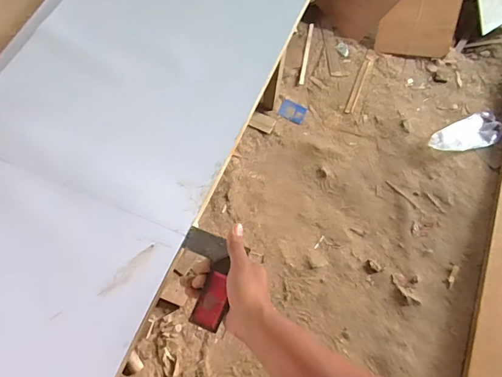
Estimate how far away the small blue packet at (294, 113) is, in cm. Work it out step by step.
Endpoints: (280, 106), (304, 117)
Actual size ≈ 11.9 cm
Size in pixels = √((304 − 280)² + (117 − 106)²) = 26 px
Focal length ≈ 380 px
Depth = focal length × actual size ÷ size in pixels = 380 × 11.9 ÷ 26 = 173.9 cm
